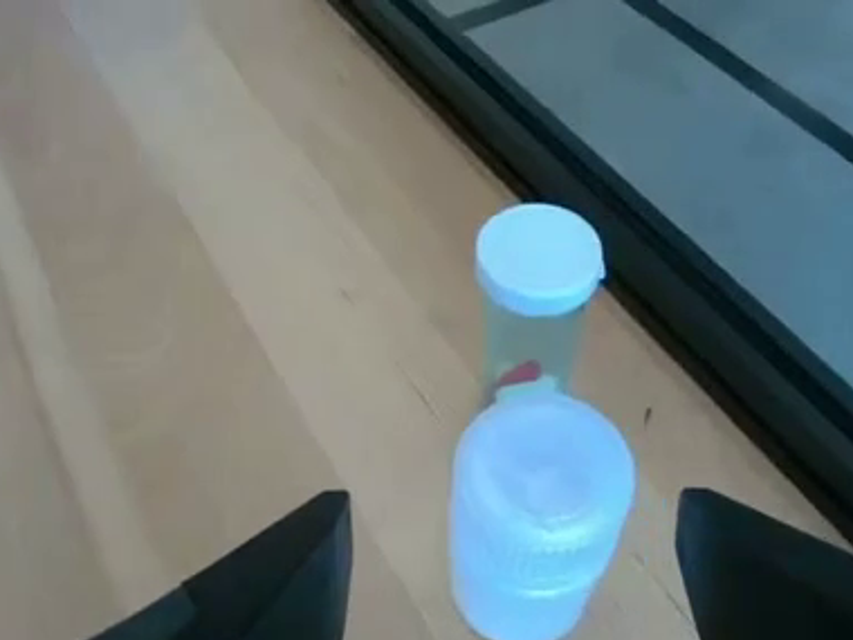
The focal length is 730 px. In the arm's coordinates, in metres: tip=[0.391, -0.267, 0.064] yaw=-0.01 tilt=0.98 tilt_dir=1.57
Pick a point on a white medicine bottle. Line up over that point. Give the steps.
White medicine bottle: at (542, 546)
Spot straight below the gripper: (525, 588)
Gap right in the image ≈ 0.002 m
Gap up in the image ≈ 0.003 m
Image right, in the arm's axes = (cos(yaw), sin(yaw)) = (cos(-0.01), sin(-0.01)) = (1.000, -0.010)
Image up, in the arm's axes = (-sin(yaw), cos(yaw)) = (0.010, 1.000)
Move = gap right × image right + gap up × image up = 0.002 × (1.000, -0.010) + 0.003 × (0.010, 1.000) = (0.002, 0.003) m
Goal = tip + move = (0.391, -0.267) + (0.002, 0.003) = (0.393, -0.264) m
Length of the move = √(0.002² + 0.003²) = 0.004 m
Lined up before the move (within 0.02 m)? 0.004 < 0.02, so yes
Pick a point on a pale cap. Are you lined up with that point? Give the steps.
Pale cap: at (537, 304)
Spot straight below the gripper: (525, 588)
Gap right in the image ≈ 0.003 m
Gap up in the image ≈ 0.055 m
Image right, in the arm's axes = (cos(yaw), sin(yaw)) = (cos(-0.01), sin(-0.01)) = (1.000, -0.010)
Image up, in the arm's axes = (-sin(yaw), cos(yaw)) = (0.010, 1.000)
Move = gap right × image right + gap up × image up = 0.003 × (1.000, -0.010) + 0.055 × (0.010, 1.000) = (0.004, 0.055) m
Goal = tip + move = (0.391, -0.267) + (0.004, 0.055) = (0.395, -0.212) m
Length of the move = √(0.004² + 0.055²) = 0.055 m
Lined up (within 0.02 m)? 0.055 ≥ 0.02, so no
